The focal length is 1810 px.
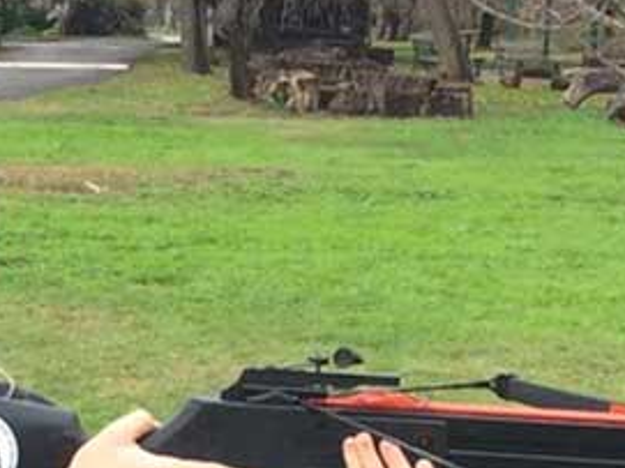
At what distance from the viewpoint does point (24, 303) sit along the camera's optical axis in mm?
11664

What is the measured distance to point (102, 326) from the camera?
35.6 ft

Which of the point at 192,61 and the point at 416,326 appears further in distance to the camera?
the point at 192,61

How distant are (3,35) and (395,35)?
46.7 ft

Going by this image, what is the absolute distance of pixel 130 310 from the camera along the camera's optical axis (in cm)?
1145

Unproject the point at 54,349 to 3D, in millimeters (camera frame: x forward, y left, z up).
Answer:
(10109, 1449, -645)

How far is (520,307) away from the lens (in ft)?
39.1

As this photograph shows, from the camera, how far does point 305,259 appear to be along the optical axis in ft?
45.7

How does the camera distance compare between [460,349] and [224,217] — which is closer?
[460,349]

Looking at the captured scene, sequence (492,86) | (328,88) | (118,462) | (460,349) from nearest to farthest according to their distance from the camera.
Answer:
(118,462) → (460,349) → (328,88) → (492,86)

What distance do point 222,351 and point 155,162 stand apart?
11934 millimetres

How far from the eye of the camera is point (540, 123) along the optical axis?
30.3 metres

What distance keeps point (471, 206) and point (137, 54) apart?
3910cm

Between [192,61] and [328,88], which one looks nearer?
[328,88]

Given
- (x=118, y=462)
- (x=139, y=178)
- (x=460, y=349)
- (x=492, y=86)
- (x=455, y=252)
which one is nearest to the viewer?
(x=118, y=462)

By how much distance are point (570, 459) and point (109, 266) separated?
11.4 m

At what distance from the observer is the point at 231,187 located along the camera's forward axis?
19.3 meters

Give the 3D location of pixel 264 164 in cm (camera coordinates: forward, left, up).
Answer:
(2202, 59, 83)

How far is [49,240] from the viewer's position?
47.8 ft

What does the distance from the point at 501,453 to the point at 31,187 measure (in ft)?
56.1

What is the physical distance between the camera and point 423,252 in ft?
47.0

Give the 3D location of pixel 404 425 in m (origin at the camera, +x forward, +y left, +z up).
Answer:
(1.97, -0.10, -0.21)

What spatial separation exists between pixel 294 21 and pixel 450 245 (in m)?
30.1
